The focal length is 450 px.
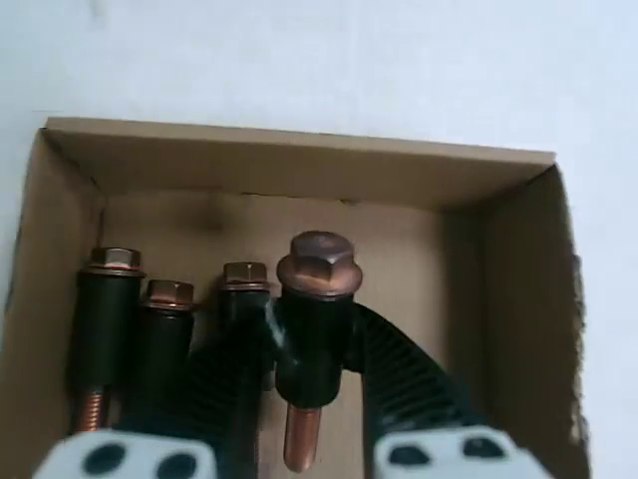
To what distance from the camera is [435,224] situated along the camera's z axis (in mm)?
179

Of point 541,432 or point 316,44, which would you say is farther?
point 316,44

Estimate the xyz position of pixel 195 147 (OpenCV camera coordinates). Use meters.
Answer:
(-0.039, -0.027, 0.132)

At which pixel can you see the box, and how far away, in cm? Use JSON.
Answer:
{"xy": [300, 165], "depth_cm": 14.3}

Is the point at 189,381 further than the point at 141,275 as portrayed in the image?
No

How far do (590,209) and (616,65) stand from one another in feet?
0.24

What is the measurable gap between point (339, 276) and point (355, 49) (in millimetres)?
124

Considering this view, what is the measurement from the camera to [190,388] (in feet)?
0.31

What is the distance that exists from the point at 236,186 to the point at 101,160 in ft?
0.14

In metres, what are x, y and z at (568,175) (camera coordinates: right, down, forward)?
(0.103, -0.028, 0.194)

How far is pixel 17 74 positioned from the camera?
178 millimetres

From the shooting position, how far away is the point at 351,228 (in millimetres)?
175

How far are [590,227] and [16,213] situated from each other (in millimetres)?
229

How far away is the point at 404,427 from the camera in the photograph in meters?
0.08

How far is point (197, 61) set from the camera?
187 millimetres

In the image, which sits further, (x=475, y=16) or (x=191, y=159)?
(x=475, y=16)

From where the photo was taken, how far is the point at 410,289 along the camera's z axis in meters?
0.17

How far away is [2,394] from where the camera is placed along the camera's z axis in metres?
0.12
